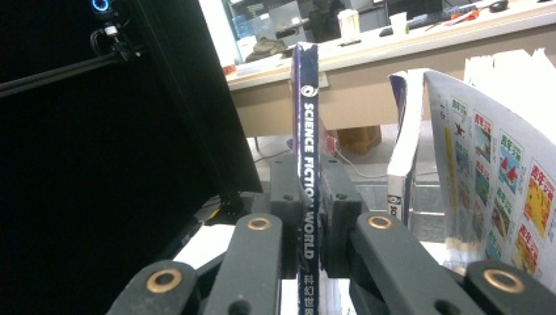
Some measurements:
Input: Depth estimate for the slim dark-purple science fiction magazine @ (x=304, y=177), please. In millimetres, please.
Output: 90 mm
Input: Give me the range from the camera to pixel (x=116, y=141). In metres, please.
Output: 1.249 m
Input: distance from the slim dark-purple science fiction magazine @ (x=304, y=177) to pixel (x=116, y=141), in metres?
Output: 1.367 m
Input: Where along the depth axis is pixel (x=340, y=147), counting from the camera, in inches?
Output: 82.0 in
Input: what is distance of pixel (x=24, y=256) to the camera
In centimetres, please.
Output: 96.8 cm
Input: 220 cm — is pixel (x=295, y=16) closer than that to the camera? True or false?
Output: False
